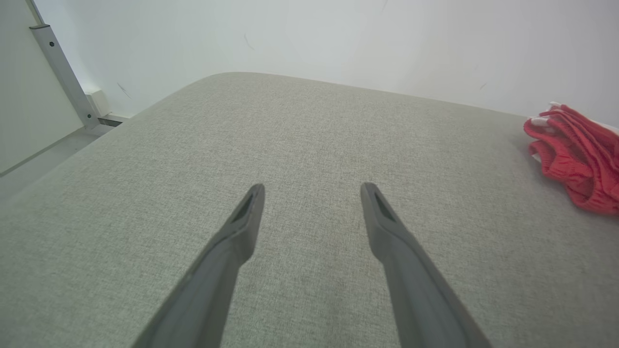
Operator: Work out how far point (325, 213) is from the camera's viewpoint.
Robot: 20.0cm from the camera.
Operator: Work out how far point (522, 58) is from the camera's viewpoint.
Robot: 49.6cm from the camera.
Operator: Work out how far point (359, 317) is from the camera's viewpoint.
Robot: 15.0cm from the camera.
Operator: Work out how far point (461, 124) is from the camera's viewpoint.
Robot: 32.8cm from the camera.
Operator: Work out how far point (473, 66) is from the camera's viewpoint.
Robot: 52.9cm from the camera.
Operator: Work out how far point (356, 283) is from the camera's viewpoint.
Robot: 16.4cm from the camera.
